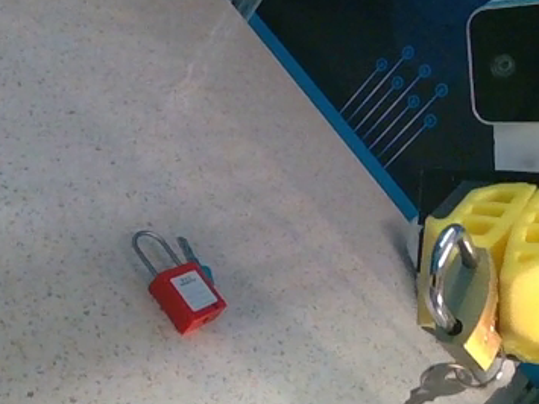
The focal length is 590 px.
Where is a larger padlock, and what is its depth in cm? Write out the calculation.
Pixel: (465, 328)
Endpoints: (427, 306), (497, 302)
Size in pixels = √((497 − 427)² + (306 − 302)²) = 70 px
True size ≈ 1.7 cm
Distance = focal length × true size ÷ size in pixels = 590 × 1.7 ÷ 70 = 14.3 cm
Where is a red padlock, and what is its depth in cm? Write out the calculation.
Pixel: (181, 287)
Endpoints: (150, 293), (195, 261)
Size in pixels = √((195 − 150)² + (293 − 261)²) = 55 px
True size ≈ 4.2 cm
Distance = focal length × true size ÷ size in pixels = 590 × 4.2 ÷ 55 = 45.1 cm
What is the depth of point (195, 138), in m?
0.603
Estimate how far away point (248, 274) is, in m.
0.519
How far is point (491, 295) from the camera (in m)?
0.142
